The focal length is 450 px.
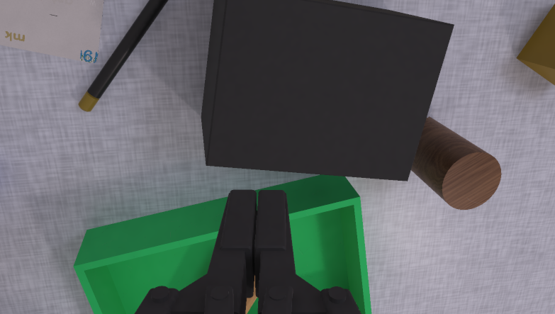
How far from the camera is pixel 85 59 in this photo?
0.271 metres

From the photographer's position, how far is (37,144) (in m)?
0.287

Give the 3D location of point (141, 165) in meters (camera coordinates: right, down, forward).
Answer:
(-0.093, 0.006, 0.305)

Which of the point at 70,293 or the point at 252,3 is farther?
the point at 70,293

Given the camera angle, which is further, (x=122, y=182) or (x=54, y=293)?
(x=54, y=293)

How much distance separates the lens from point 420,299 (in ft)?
1.321

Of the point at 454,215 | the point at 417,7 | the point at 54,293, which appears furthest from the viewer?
the point at 454,215

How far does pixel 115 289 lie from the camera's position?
1.092 feet

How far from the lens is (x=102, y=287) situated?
0.307 meters

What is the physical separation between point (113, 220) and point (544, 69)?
0.316m

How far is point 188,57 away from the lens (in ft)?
0.928

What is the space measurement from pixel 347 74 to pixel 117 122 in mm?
156

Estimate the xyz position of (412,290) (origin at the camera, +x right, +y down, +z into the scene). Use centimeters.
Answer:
(11.8, 11.8, 39.7)

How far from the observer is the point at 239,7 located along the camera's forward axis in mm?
199

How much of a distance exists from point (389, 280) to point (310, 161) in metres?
0.199

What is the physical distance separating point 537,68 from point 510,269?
19.1 cm

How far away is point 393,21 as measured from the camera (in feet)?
0.705

